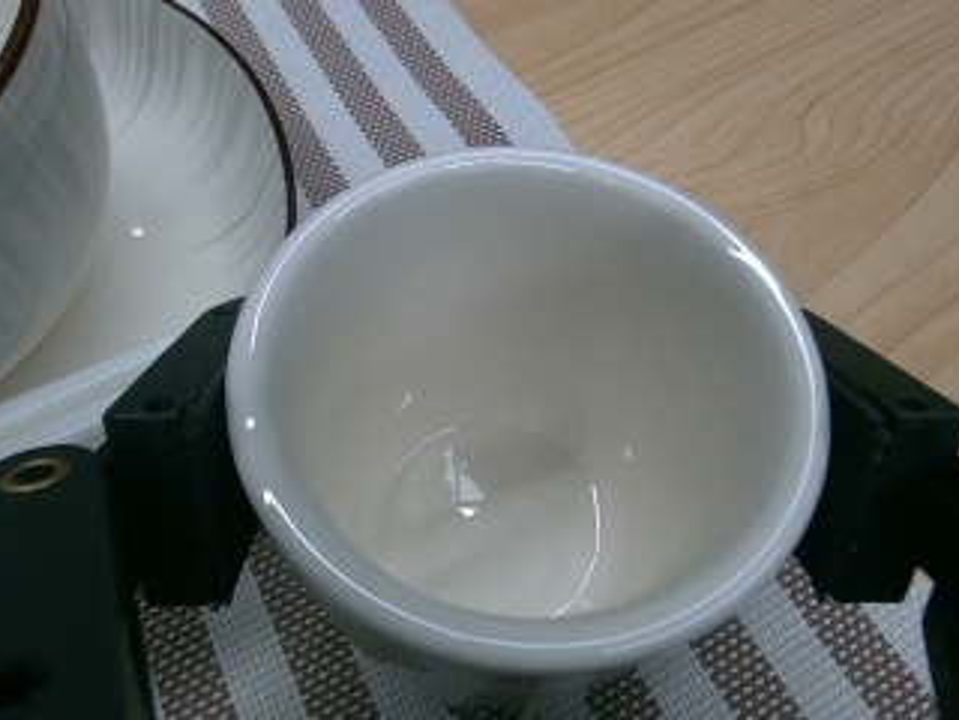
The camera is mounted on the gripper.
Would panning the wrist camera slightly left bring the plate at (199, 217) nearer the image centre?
yes
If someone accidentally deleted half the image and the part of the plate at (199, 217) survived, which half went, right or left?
right
